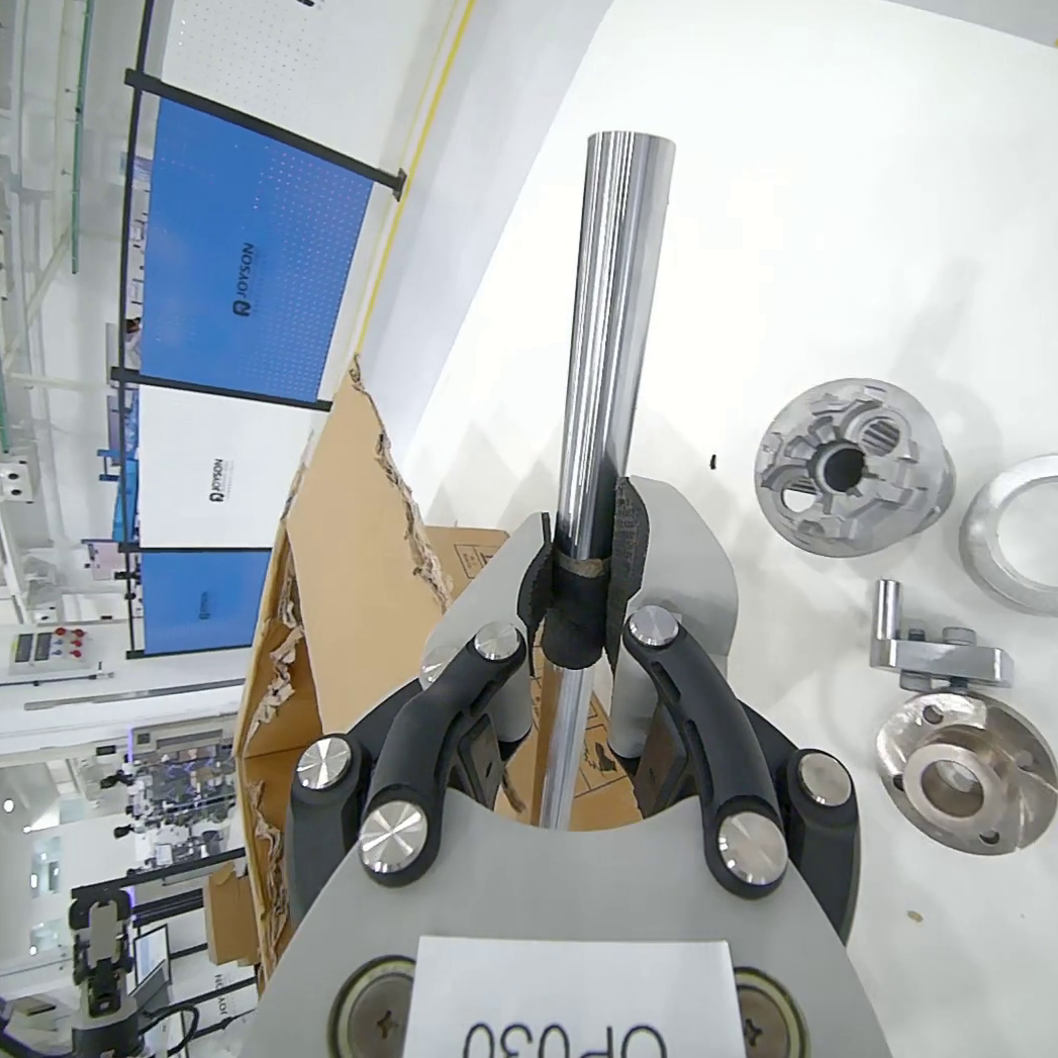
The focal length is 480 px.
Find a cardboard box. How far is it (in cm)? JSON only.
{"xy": [229, 900], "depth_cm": 113.5}
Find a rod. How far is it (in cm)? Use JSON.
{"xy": [629, 167], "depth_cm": 9.0}
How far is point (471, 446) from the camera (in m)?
0.45
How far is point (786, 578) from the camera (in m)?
0.22
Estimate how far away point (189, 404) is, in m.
2.73
